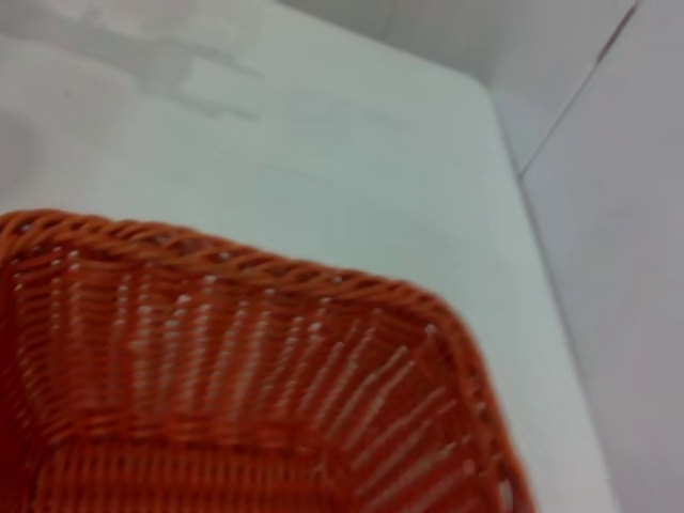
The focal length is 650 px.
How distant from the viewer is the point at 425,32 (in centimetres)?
65.2

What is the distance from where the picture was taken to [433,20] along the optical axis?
2.108ft
